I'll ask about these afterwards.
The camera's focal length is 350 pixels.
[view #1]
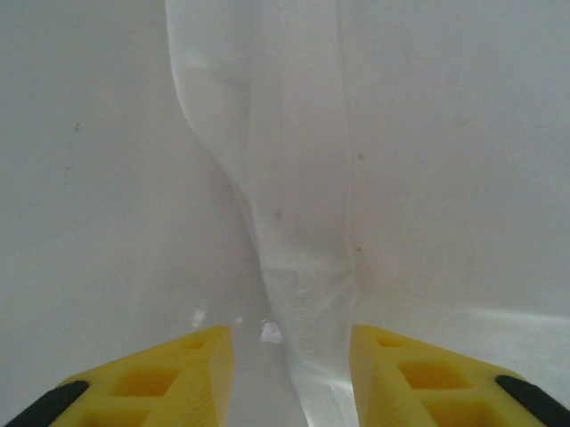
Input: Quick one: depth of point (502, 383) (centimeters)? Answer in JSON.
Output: {"answer_cm": 6.2}
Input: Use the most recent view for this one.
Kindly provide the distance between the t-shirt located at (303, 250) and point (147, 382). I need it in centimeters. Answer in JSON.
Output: {"answer_cm": 8.2}
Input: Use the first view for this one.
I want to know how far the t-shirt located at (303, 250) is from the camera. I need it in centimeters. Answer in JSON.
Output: {"answer_cm": 14.3}
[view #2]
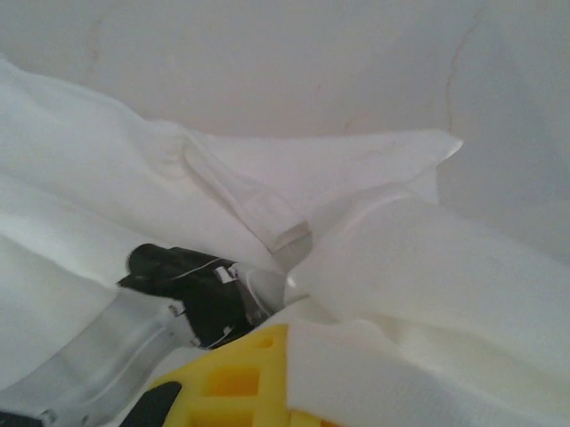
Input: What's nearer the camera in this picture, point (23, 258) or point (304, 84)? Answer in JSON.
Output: {"answer": "point (23, 258)"}
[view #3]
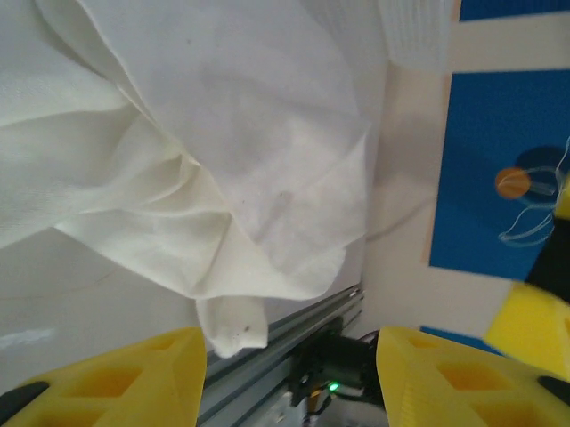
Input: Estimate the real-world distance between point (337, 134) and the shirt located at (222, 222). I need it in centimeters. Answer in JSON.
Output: {"answer_cm": 7.2}
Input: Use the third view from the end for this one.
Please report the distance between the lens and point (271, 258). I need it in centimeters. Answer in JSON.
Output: {"answer_cm": 14.5}
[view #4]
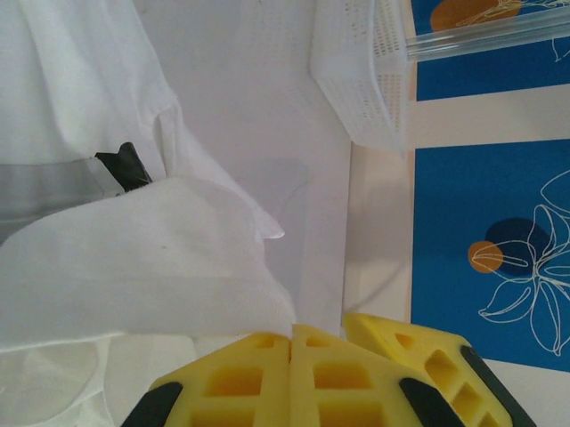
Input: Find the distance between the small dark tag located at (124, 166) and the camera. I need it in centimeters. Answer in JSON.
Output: {"answer_cm": 19.0}
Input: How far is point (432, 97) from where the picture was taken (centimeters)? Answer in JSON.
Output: {"answer_cm": 76.8}
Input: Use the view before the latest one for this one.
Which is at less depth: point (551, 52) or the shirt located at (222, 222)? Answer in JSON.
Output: {"answer": "shirt located at (222, 222)"}
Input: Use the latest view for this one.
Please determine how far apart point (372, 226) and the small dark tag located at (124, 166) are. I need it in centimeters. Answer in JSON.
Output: {"answer_cm": 64.5}
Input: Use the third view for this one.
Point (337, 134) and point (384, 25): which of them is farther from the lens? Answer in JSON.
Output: {"answer": "point (384, 25)"}
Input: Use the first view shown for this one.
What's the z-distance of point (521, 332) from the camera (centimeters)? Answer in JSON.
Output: {"answer_cm": 14.2}
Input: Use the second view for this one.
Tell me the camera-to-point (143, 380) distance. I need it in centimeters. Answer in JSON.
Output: {"answer_cm": 16.9}
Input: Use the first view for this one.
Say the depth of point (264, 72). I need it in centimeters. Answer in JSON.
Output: {"answer_cm": 13.1}
